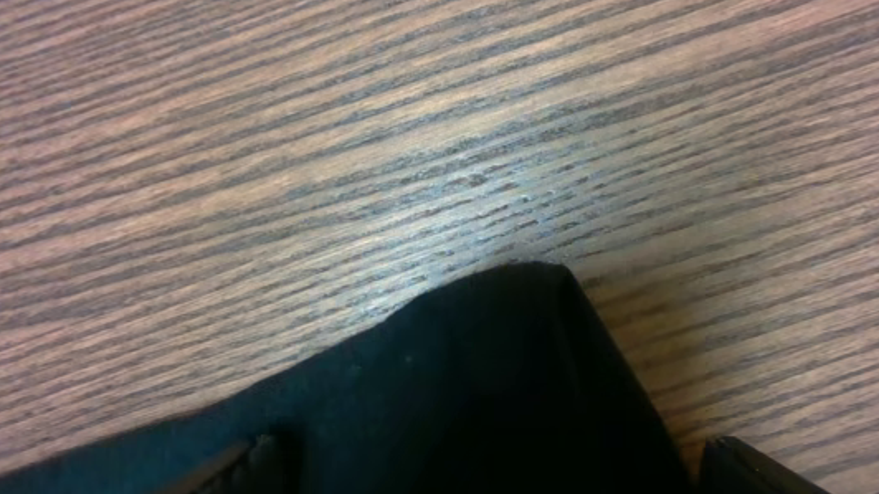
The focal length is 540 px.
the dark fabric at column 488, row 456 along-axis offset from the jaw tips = 0.7 centimetres.
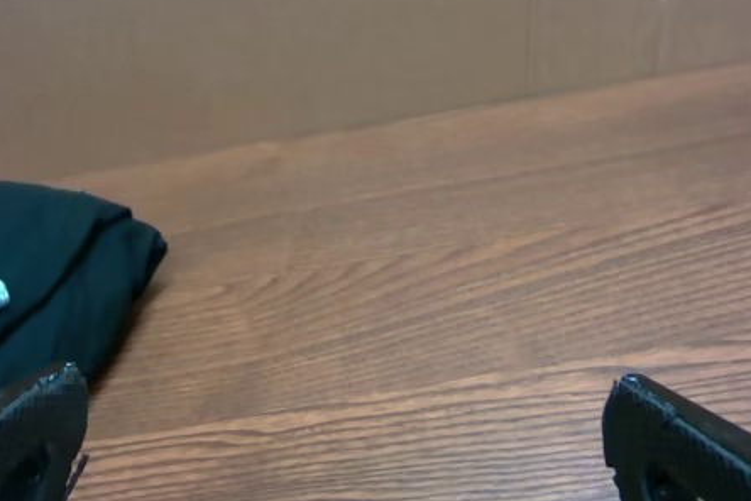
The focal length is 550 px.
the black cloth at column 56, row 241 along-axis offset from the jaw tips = 22.9 centimetres.
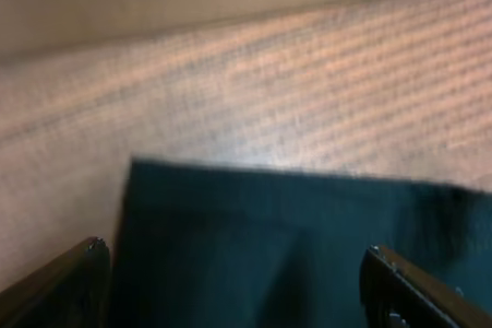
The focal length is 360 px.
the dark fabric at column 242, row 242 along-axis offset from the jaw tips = 3.3 centimetres.
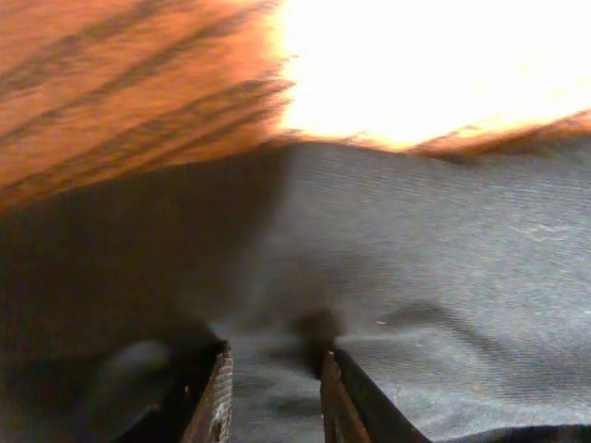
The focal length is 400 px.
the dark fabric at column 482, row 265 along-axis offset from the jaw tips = 1.0 centimetres.
